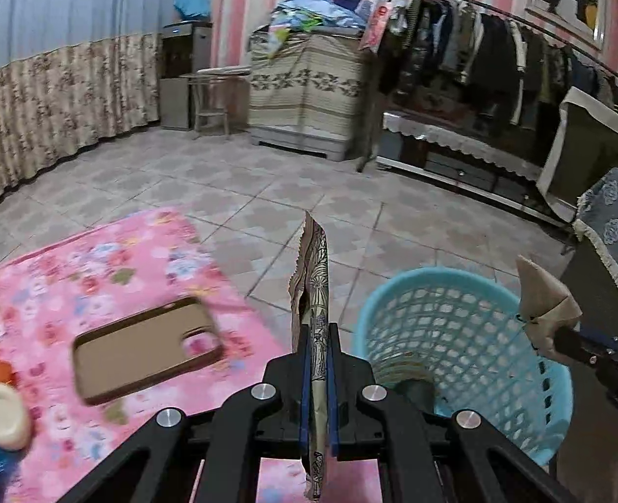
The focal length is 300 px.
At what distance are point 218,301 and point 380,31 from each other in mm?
1791

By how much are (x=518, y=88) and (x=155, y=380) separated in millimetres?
1967

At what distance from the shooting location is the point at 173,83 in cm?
219.9

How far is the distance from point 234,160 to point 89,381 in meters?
1.81

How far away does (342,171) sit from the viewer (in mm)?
1857

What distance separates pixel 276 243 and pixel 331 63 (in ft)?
4.08

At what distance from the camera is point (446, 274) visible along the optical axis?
326 mm

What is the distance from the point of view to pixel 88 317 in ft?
0.81

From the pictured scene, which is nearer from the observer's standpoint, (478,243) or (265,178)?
(478,243)

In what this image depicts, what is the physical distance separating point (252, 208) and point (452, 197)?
4.119ft

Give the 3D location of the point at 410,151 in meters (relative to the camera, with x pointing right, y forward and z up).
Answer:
(0.667, 1.851, 0.663)

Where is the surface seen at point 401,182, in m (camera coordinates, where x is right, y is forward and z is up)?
(0.588, 1.835, 0.438)

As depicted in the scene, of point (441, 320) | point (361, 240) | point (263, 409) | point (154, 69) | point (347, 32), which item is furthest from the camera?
point (154, 69)

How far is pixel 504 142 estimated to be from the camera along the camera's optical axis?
158.7cm

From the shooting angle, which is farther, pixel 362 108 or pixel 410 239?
pixel 362 108

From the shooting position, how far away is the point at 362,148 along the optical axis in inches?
82.88

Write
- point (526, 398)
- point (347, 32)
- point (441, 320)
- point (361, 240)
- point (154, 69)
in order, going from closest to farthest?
1. point (526, 398)
2. point (441, 320)
3. point (361, 240)
4. point (347, 32)
5. point (154, 69)

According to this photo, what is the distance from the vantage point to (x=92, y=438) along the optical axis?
0.16 meters

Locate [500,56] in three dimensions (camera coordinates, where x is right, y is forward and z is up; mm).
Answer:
(1077, 1201, 1126)

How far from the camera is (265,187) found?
1.56 metres

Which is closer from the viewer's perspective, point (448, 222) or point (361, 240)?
point (361, 240)

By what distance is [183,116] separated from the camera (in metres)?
2.34

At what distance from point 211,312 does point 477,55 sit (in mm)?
1841
